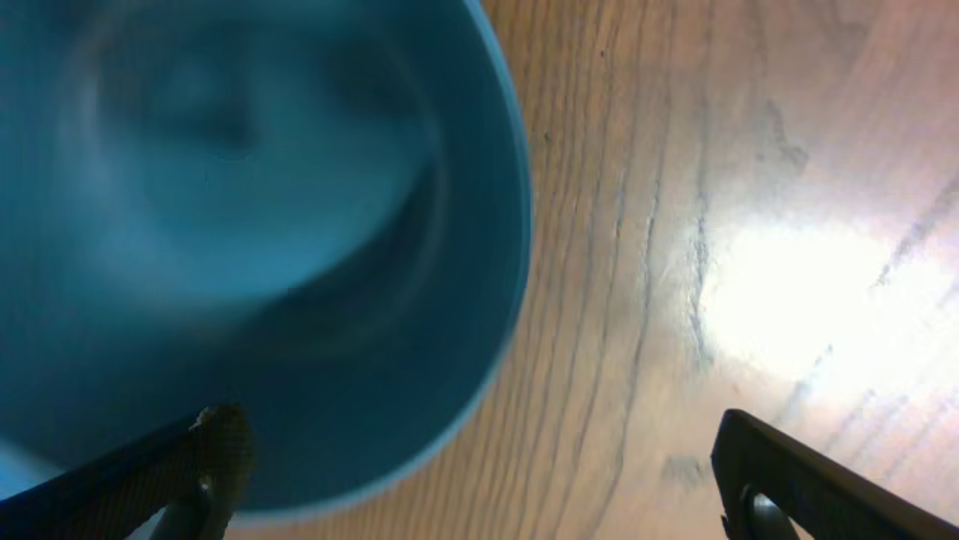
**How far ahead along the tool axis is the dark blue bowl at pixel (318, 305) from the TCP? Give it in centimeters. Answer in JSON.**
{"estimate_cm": 8.3}

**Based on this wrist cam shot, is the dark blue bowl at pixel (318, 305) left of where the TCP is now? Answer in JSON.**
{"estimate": true}

